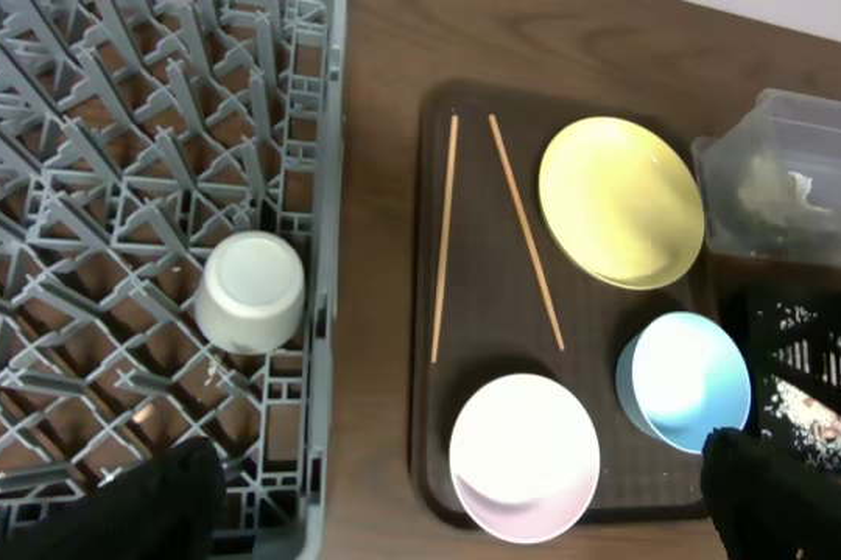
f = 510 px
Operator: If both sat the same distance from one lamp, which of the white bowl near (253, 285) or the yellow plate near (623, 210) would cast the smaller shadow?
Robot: the white bowl
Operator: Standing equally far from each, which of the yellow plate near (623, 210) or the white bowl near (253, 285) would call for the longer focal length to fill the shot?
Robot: the white bowl
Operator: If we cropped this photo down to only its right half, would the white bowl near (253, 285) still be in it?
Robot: no
